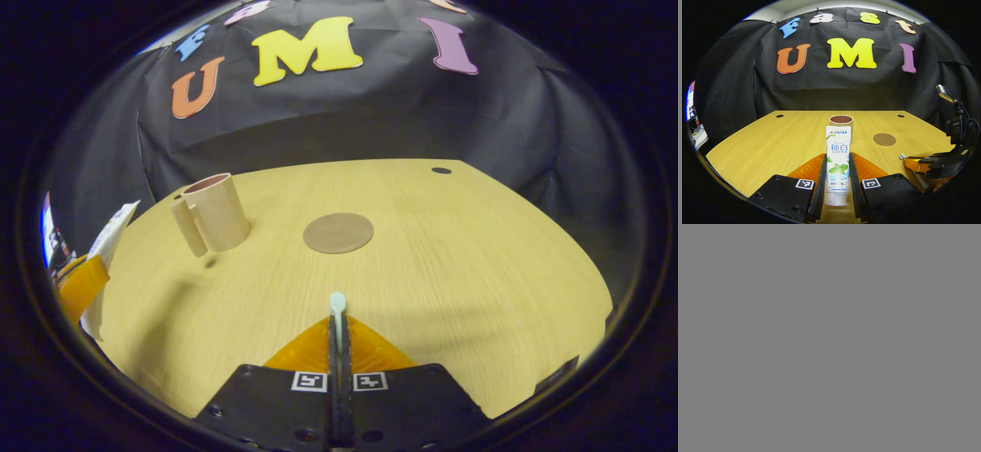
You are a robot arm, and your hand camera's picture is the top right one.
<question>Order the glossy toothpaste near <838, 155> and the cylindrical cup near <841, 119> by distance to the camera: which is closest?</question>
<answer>the glossy toothpaste</answer>
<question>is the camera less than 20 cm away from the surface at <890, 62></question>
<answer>no</answer>
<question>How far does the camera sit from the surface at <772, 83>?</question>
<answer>around 66.3 cm</answer>
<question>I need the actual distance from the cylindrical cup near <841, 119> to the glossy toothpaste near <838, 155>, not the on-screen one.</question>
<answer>around 19.4 cm</answer>
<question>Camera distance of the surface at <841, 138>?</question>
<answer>around 13.5 cm</answer>
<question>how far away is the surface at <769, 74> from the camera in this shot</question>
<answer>around 63.8 cm</answer>
